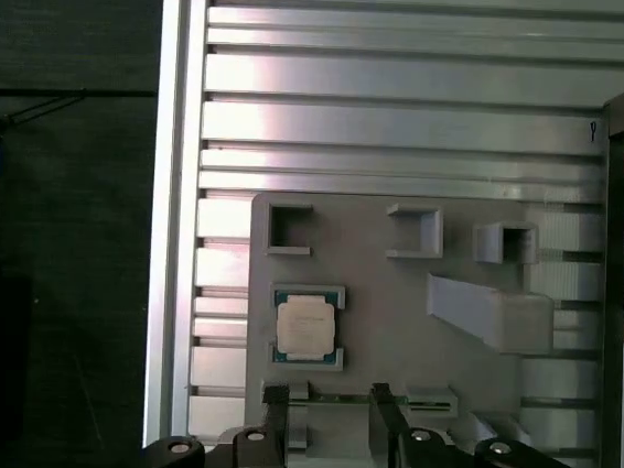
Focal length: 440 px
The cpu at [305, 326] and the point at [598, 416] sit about 24.5 centimetres from each other.
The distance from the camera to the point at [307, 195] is 35.0 centimetres.
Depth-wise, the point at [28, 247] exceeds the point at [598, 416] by 84.7 centimetres.
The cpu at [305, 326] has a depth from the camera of 33.0 centimetres.
